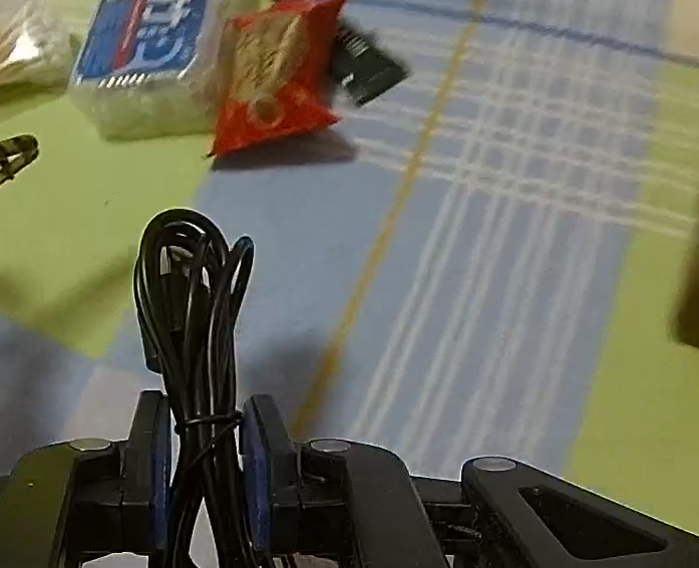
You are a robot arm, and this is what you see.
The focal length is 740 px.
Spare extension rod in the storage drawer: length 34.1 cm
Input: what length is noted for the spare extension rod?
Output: 34.1 cm
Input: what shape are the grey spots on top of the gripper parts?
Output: They look like flat ovals.
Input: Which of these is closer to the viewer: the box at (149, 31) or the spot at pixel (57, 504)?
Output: The spot at pixel (57, 504).
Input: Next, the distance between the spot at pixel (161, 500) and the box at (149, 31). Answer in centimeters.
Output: 21 centimeters.
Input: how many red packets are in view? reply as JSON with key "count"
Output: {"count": 1}
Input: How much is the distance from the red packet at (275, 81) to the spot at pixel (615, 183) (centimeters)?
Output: 12 centimeters.
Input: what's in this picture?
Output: A black gripper holds a bundled black cable over a blue, green and white patterned cloth, with a red packet, a dark packet and a clear plastic container with a blue label behind it.
